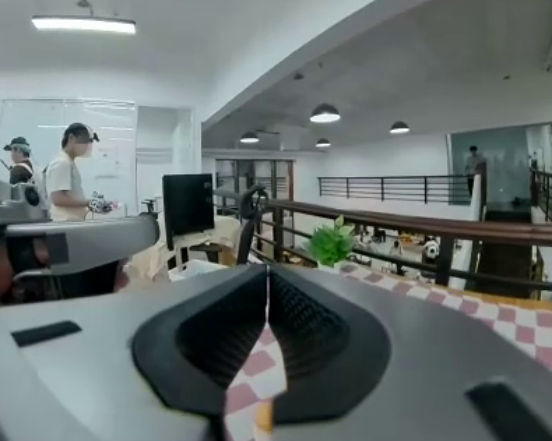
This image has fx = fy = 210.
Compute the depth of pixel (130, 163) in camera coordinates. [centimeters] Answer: approx. 274.9 centimeters
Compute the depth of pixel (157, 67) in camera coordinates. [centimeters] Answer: approx. 246.5 centimeters
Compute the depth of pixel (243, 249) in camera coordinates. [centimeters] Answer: approx. 108.1 centimeters
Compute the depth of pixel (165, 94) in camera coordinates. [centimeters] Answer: approx. 269.0 centimeters
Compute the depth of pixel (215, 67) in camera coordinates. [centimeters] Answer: approx. 260.5 centimeters
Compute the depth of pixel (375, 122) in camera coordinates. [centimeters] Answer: approx. 516.8 centimeters
